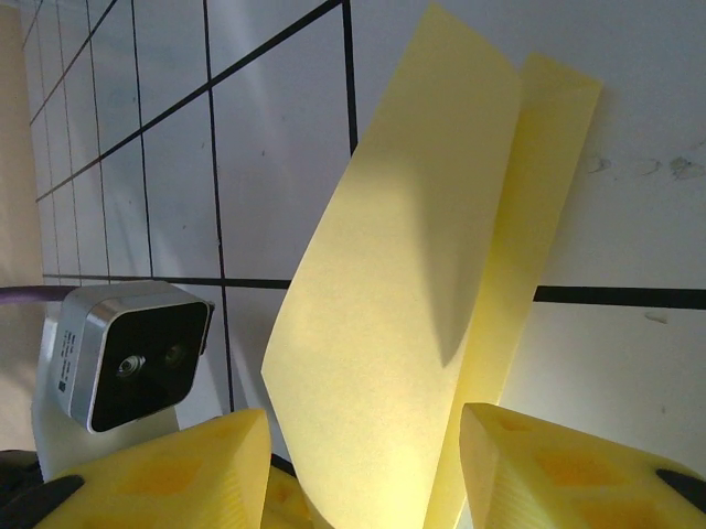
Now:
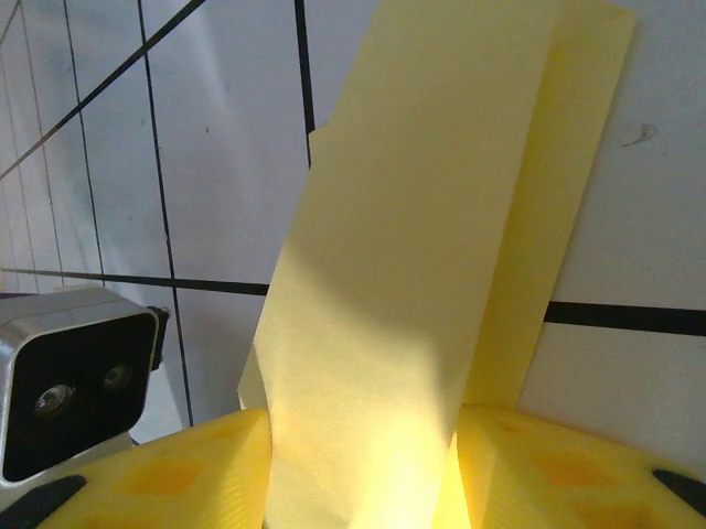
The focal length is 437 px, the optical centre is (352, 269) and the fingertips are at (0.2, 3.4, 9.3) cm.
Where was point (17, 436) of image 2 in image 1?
[103, 394]
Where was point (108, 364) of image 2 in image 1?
[169, 343]
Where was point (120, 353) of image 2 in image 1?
[179, 334]
